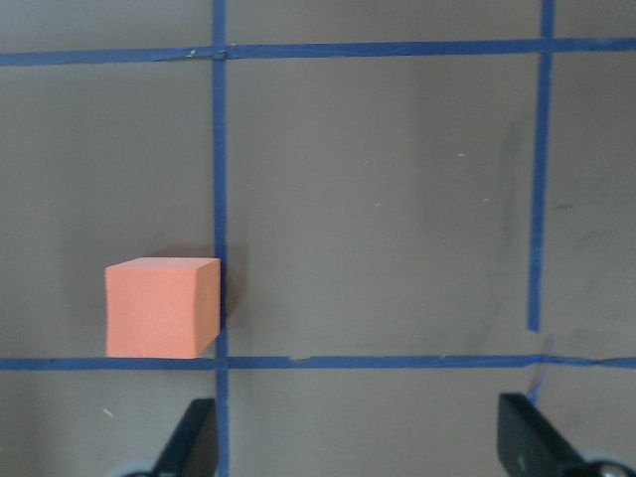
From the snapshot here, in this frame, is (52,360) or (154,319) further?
(52,360)

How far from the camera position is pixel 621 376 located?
358 millimetres

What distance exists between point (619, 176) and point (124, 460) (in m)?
0.45

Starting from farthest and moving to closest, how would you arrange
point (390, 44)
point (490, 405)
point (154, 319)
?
1. point (490, 405)
2. point (390, 44)
3. point (154, 319)

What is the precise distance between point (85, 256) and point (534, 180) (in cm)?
35.0

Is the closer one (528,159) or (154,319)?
(154,319)

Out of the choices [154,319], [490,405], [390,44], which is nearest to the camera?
[154,319]

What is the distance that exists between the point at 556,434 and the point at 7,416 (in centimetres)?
41.7

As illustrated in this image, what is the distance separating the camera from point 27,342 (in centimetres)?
36.8

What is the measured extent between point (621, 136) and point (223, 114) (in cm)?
29.8

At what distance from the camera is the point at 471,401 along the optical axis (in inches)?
14.30

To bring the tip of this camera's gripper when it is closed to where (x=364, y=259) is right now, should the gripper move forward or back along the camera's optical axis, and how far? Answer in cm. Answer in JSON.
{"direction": "forward", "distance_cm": 19.5}

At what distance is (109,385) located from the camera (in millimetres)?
370

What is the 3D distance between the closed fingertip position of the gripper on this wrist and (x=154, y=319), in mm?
186

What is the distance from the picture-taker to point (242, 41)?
343 millimetres

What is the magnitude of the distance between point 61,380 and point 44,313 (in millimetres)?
56

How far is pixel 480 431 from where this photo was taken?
0.36 metres

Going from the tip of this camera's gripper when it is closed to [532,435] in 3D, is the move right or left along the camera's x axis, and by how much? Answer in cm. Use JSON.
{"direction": "right", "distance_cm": 4.4}

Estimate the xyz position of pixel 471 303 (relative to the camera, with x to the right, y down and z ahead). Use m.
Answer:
(0.118, 0.049, 0.356)

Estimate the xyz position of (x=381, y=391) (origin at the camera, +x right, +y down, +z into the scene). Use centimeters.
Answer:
(4.9, 11.9, 36.4)

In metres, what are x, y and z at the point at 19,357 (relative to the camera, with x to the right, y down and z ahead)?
(-0.241, 0.094, 0.370)

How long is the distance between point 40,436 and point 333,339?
0.25 metres

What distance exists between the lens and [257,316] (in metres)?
0.36

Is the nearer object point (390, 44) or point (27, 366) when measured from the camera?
point (390, 44)

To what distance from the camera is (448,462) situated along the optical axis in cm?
36.8

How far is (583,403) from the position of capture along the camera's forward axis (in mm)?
361

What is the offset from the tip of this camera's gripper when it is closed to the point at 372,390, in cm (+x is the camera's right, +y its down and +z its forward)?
(2.9, 6.0, 20.4)
